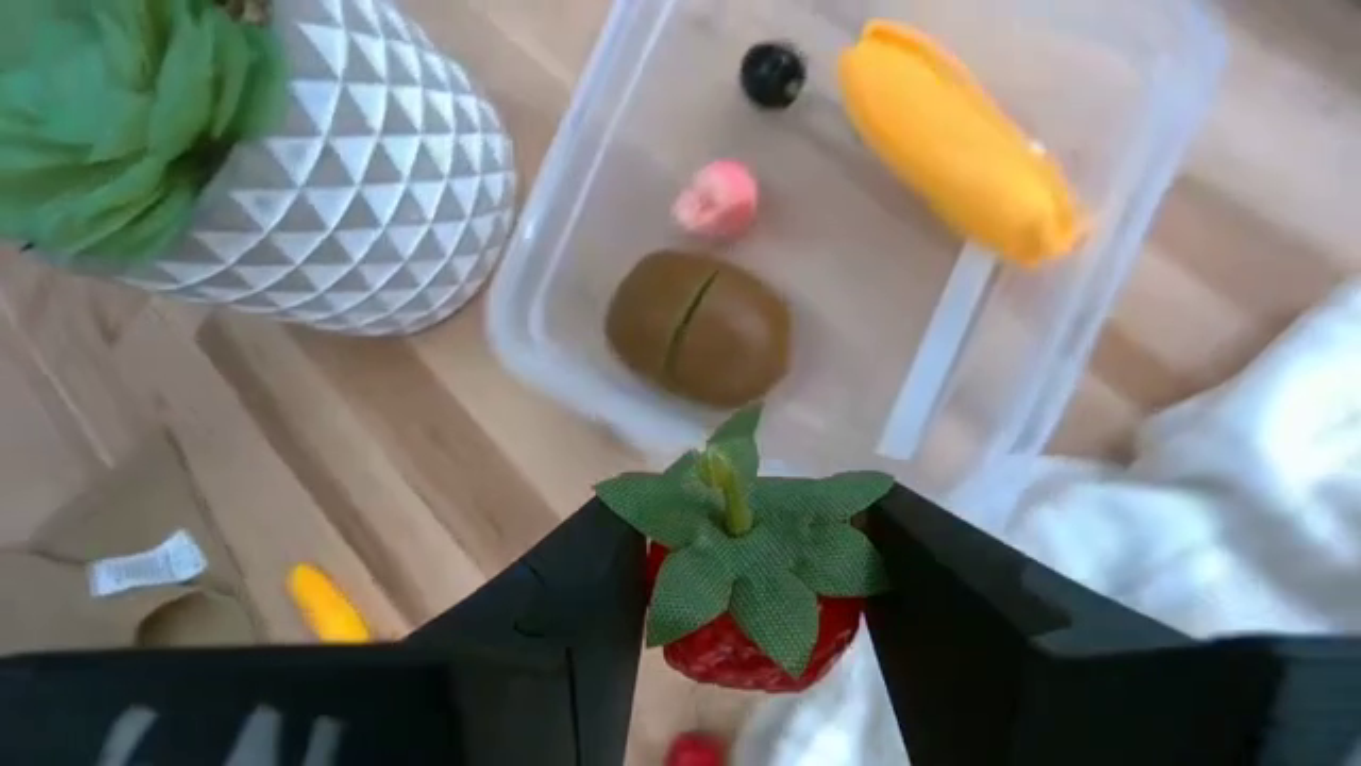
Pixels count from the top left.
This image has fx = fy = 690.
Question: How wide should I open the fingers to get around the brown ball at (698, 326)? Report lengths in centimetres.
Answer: It's about 6 centimetres across.

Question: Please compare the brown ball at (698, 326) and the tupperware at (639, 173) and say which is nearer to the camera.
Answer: Pretty sure it's the brown ball.

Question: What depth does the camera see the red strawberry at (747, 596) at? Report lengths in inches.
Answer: 3 inches, roughly.

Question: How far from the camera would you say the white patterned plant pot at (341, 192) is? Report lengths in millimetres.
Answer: About 214 millimetres.

